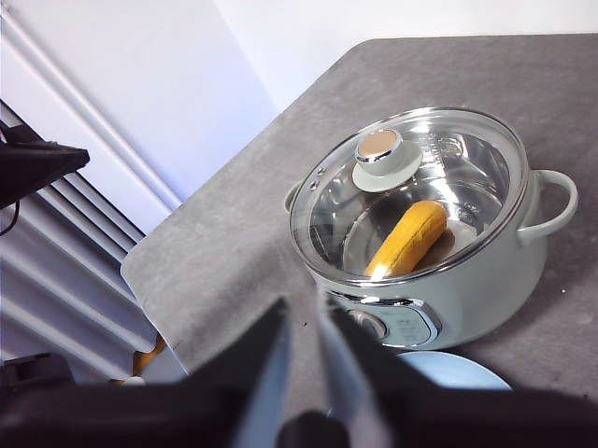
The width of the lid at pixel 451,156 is twenty-four centimetres.
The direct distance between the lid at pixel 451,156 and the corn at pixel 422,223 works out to nine centimetres.
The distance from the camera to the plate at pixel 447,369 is forty-one centimetres.
